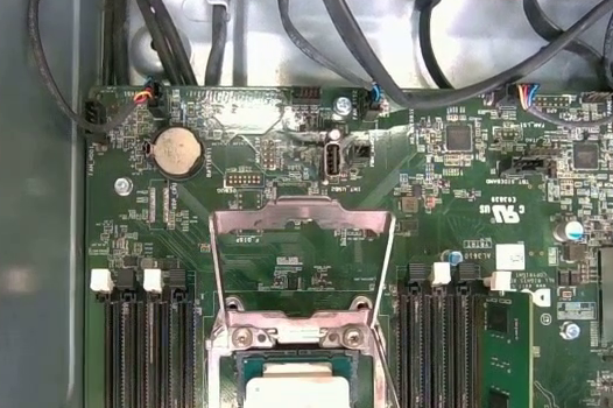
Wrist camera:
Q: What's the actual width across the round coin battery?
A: 2.1 cm
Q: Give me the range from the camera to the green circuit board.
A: 20.3 cm
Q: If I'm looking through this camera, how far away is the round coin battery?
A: 19.3 cm
